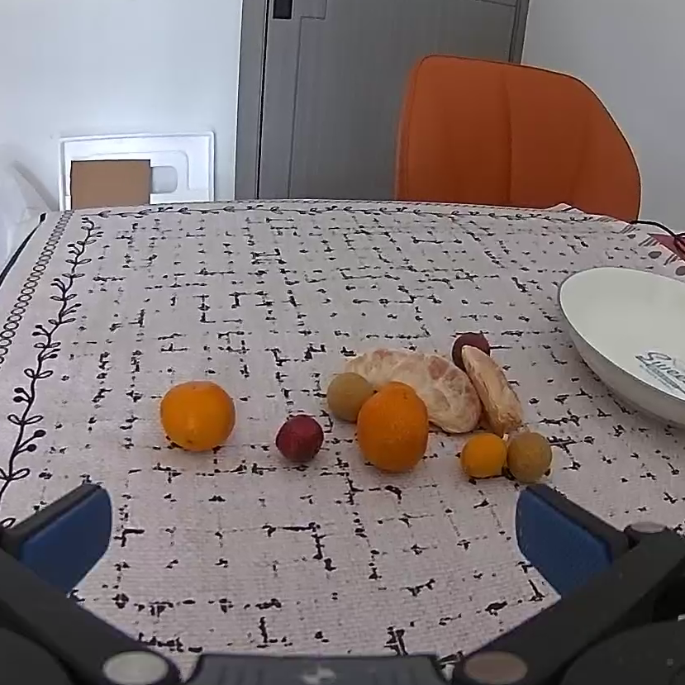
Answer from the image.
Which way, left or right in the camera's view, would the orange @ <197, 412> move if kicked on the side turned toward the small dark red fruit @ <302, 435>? left
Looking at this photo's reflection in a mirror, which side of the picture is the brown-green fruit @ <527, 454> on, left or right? left
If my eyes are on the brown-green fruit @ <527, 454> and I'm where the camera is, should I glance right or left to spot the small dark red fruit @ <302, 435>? left
